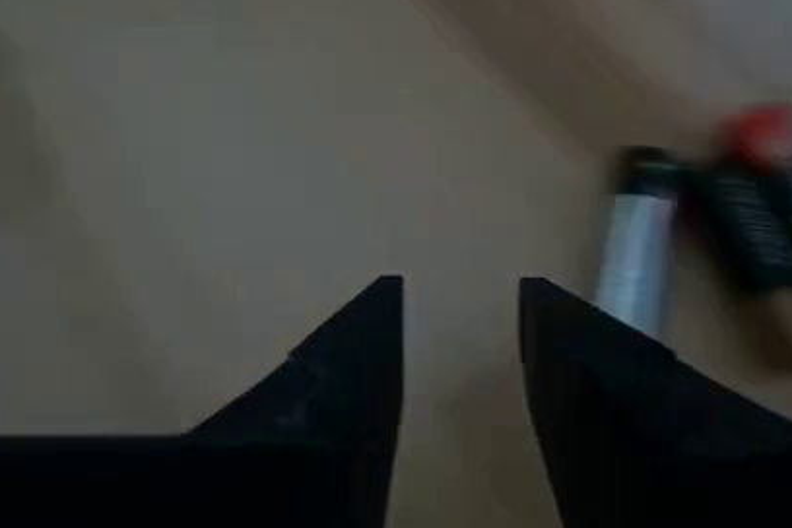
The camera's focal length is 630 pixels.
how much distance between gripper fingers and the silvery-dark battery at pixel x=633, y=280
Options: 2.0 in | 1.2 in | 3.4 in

2.0 in

